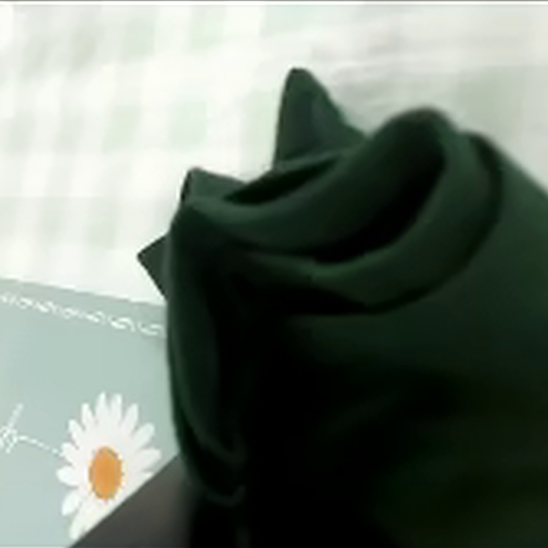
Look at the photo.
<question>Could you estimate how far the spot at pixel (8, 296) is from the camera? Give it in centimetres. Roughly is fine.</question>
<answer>69 cm</answer>
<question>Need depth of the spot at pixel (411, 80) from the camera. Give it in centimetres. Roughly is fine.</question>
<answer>45 cm</answer>
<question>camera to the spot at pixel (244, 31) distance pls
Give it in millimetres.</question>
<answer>538 mm</answer>
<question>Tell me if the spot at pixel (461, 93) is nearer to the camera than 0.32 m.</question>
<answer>no</answer>
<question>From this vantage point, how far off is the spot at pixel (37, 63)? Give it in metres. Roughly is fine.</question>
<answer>0.71 m</answer>
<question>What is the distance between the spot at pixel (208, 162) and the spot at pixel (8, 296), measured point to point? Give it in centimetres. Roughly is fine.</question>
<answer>27 cm</answer>
